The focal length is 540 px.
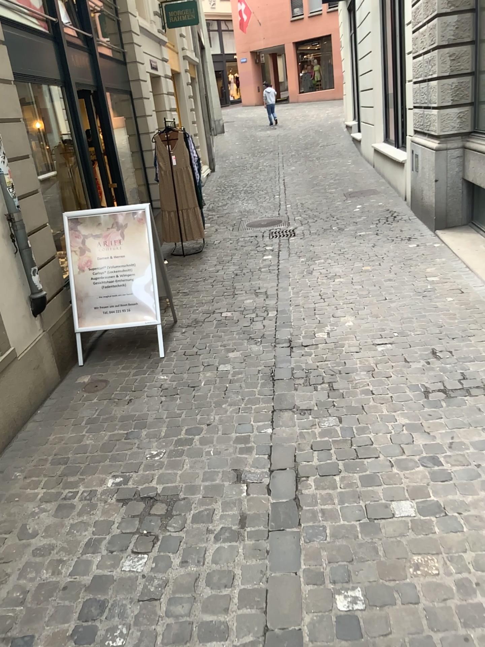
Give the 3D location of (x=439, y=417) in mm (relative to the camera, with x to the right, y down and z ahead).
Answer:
(1032, 524, 2809)

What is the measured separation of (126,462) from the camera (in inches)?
109

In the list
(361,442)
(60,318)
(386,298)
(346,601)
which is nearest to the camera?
(346,601)

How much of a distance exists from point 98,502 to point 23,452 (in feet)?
2.36

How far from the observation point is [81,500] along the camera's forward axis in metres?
2.51

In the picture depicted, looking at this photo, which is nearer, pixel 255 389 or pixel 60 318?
pixel 255 389

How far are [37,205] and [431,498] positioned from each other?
3017 millimetres

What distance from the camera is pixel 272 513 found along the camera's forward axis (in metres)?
2.29

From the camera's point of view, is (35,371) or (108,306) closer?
(35,371)

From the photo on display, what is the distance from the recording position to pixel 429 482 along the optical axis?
2324mm

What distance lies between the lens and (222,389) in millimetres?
3428

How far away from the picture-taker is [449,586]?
5.97 ft

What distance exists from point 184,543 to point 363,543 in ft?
2.32

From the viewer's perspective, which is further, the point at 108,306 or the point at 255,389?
the point at 108,306

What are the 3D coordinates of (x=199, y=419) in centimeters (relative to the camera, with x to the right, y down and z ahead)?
(-24, 59, 310)

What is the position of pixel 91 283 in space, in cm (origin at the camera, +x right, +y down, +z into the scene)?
(-114, -25, 409)

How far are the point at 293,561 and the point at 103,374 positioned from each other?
2245 mm

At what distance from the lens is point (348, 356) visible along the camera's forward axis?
365 cm

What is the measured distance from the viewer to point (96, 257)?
4094mm

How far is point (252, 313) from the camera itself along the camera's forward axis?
184 inches

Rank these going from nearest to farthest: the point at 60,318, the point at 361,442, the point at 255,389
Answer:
the point at 361,442 → the point at 255,389 → the point at 60,318

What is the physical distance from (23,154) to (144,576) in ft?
8.91

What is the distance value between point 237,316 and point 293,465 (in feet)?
7.30
